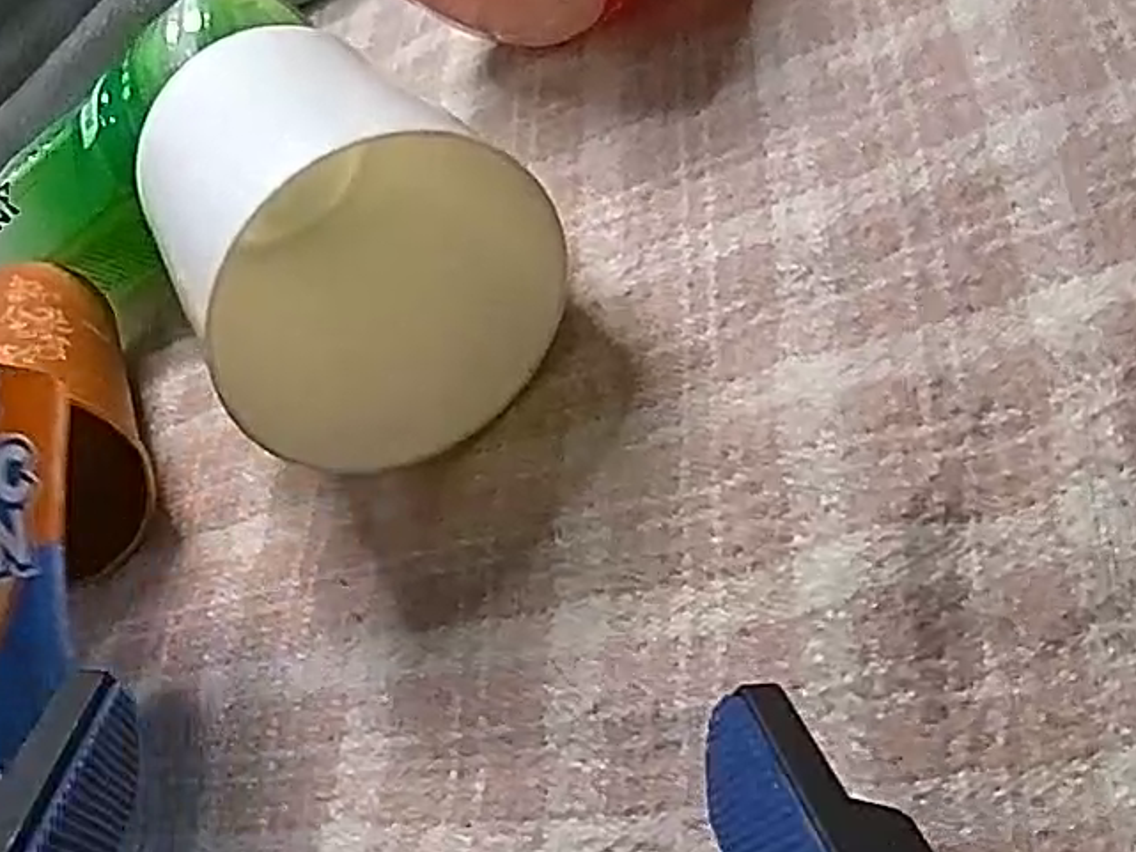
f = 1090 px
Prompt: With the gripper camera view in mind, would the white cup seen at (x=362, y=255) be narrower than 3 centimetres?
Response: No.

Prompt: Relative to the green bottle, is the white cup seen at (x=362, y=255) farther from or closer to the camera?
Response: Closer.

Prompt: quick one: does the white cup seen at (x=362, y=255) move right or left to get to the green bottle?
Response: Left.

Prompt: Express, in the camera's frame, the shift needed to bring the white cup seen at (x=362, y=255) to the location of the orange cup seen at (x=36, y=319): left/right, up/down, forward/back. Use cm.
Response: 9.5 centimetres to the left, 0.1 centimetres down and 9.6 centimetres forward.

